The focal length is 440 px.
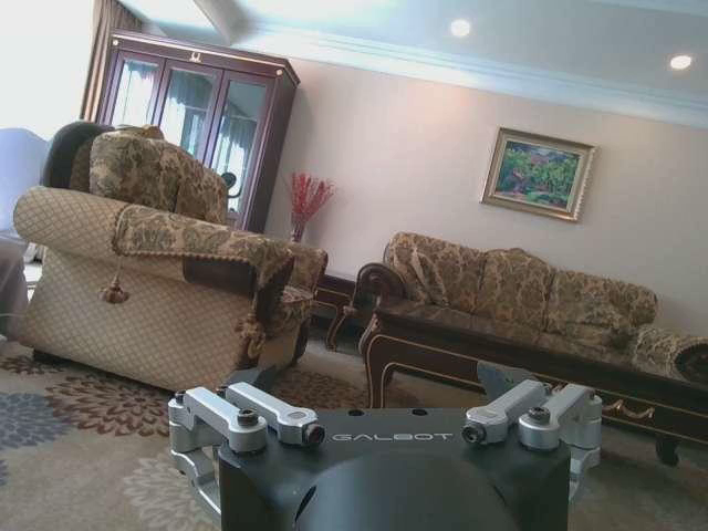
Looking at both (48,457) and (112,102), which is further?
(112,102)

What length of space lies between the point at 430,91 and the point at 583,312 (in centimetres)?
218.3

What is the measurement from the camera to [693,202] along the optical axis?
3.462 metres

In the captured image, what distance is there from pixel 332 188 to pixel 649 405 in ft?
9.407

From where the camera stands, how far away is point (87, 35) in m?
3.549

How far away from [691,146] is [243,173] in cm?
362.3

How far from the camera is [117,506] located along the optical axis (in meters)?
0.987

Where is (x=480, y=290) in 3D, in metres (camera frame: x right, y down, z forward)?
(0.972, 0.149, 3.376)

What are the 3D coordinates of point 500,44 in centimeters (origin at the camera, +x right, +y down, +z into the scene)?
(112.8, -175.7, 335.2)

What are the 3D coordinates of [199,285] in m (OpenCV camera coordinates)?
(-0.557, 0.053, 1.559)

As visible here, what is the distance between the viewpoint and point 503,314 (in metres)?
3.175

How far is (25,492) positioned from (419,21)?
3.566 metres

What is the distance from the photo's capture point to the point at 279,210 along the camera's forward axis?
12.777 feet

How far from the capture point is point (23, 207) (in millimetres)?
1497

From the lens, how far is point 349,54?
381.9 cm

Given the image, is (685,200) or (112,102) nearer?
(685,200)

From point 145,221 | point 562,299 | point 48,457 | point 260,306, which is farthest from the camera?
point 562,299

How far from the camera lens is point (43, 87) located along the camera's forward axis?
10.752 feet

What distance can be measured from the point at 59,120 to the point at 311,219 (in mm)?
2118

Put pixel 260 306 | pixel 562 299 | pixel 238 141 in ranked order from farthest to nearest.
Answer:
1. pixel 238 141
2. pixel 562 299
3. pixel 260 306

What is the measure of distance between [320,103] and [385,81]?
60.2 centimetres

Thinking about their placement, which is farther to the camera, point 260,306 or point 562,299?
point 562,299

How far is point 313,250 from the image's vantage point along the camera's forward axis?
2378mm
